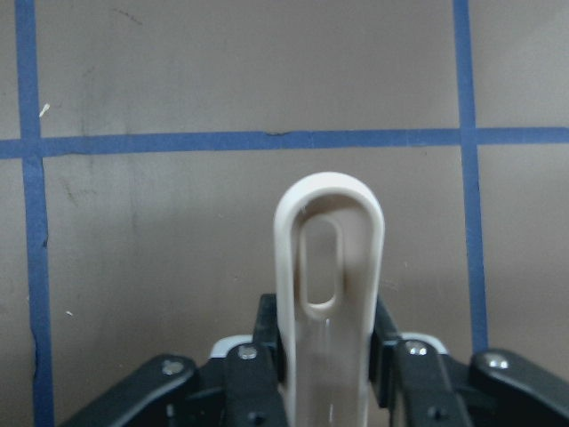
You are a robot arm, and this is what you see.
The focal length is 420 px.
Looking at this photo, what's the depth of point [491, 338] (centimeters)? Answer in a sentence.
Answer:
I'd say 23.6 cm.
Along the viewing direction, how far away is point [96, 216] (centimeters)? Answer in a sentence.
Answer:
The camera is 21.7 cm from point [96, 216].
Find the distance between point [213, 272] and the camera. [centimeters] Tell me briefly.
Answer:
22.2 cm or so.
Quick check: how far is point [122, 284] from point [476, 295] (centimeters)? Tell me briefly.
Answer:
roughly 19.4 cm
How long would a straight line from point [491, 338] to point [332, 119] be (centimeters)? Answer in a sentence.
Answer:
It comes to 15.3 cm.
